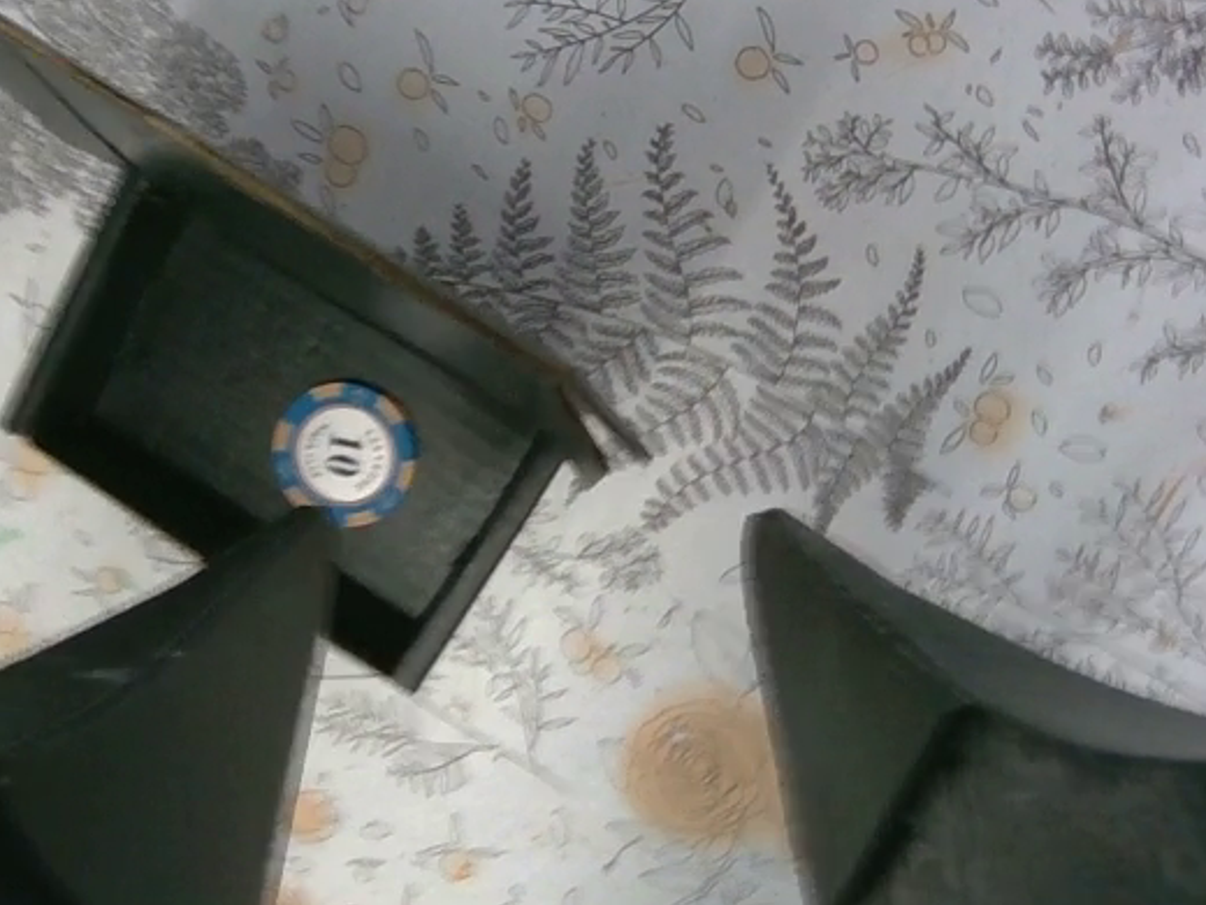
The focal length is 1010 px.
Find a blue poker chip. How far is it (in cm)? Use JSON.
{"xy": [346, 437], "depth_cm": 27.3}
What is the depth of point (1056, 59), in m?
0.24
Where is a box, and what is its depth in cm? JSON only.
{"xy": [228, 309], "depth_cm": 27.8}
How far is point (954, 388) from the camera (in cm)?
25.4
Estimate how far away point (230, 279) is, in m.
0.28
